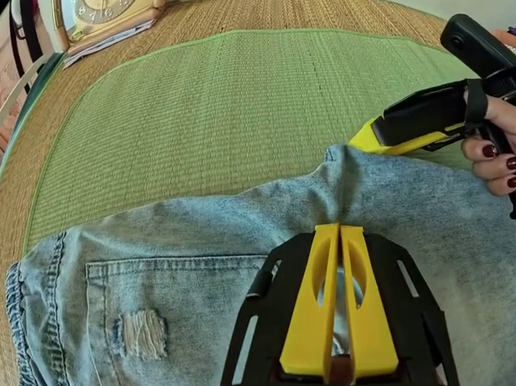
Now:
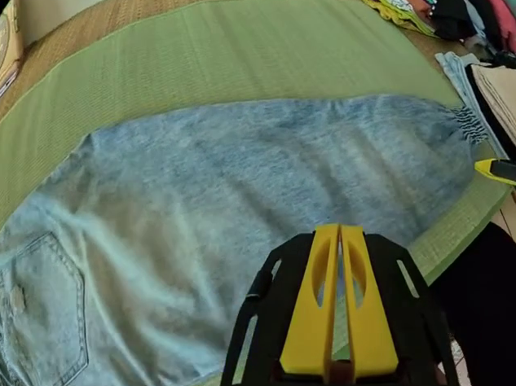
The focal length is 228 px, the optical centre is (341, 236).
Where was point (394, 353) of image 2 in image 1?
on the gripper
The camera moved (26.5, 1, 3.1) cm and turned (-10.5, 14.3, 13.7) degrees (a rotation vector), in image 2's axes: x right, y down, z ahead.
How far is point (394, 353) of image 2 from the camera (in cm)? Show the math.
Same point in image 1: it moves with the camera, so can't triangulate
Depth by eye ≈ 6.5 cm
